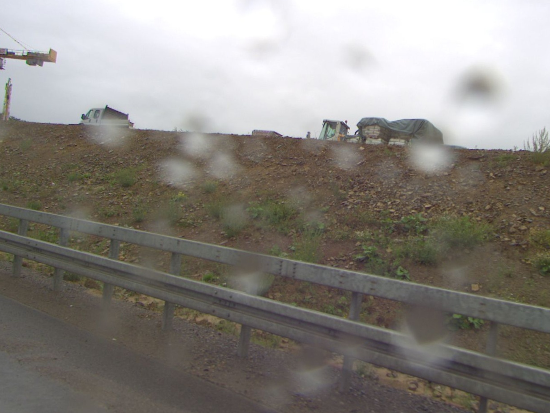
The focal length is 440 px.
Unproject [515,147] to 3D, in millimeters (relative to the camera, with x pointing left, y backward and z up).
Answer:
(-7704, -13393, 1830)

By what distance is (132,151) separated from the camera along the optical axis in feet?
70.0

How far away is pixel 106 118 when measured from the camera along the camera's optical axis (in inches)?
1312

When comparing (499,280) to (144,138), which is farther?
(144,138)

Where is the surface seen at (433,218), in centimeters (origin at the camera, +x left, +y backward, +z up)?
(-383, -1028, -27)

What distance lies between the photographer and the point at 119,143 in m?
22.7

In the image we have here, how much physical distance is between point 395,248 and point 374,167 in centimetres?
510

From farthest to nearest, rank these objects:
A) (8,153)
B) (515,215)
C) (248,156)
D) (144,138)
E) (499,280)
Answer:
1. (8,153)
2. (144,138)
3. (248,156)
4. (515,215)
5. (499,280)

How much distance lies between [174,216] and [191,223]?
1.90 ft

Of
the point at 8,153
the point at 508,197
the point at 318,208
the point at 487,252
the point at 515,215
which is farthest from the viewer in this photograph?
the point at 8,153

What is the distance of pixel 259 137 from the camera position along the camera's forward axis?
1952 centimetres

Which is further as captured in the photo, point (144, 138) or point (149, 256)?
point (144, 138)

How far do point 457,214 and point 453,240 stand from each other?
4.32ft

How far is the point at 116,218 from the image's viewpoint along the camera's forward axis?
47.9 feet

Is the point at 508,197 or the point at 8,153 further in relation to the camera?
the point at 8,153

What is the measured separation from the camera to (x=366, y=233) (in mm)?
9888

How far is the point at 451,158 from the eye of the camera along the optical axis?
13411 millimetres

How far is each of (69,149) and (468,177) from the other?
1956cm

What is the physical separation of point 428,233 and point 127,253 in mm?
7478

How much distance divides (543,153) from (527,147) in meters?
0.49

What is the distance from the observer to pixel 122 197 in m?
16.3

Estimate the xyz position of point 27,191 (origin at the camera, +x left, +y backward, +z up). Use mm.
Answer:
(9518, -18807, 513)

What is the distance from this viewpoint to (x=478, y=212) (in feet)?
33.7
